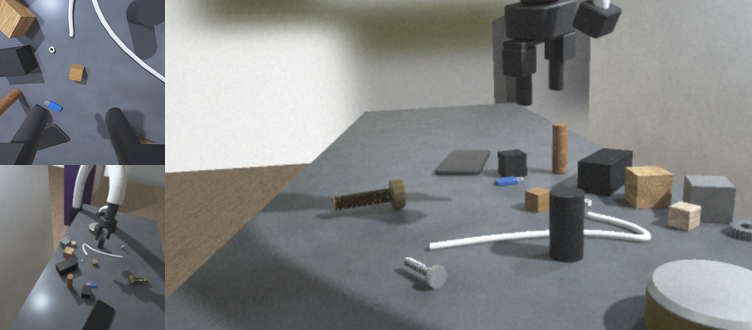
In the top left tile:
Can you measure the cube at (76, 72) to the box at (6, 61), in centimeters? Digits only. 12.1
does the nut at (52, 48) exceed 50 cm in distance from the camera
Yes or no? no
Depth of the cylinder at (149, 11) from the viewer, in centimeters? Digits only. 11.3
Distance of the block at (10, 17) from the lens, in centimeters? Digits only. 15.3
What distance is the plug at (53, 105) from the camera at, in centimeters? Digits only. 27.0
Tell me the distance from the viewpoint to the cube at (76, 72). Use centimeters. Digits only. 20.0
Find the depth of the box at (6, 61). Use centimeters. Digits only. 18.6
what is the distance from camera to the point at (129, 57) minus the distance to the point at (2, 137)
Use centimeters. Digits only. -19.7
